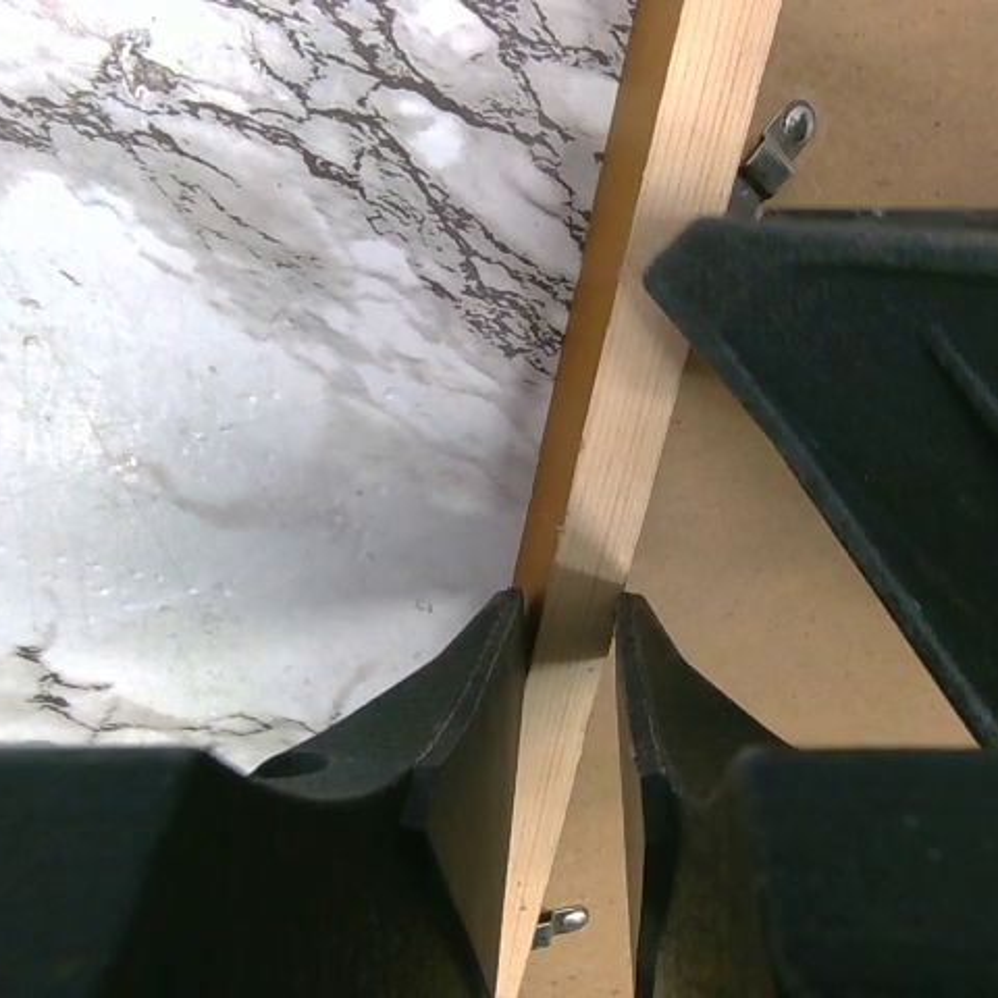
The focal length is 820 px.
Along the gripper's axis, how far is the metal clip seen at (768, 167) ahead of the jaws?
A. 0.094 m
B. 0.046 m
B. 0.046 m

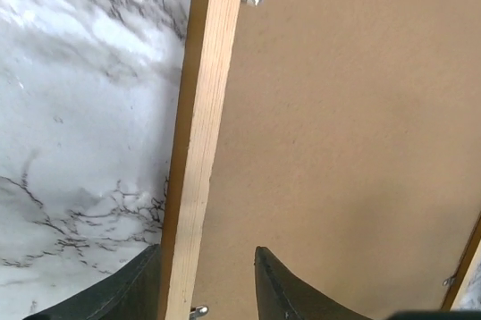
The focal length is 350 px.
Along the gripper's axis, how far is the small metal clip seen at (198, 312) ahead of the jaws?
0.008 m

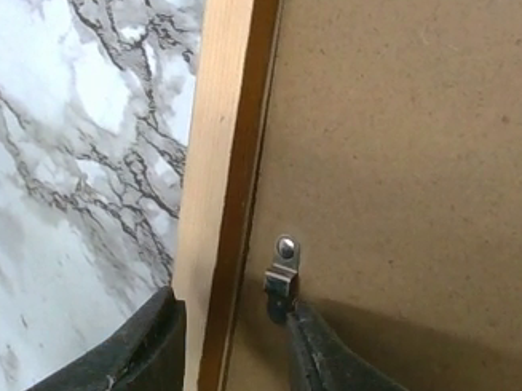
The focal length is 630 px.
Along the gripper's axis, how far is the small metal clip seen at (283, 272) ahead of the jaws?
0.009 m

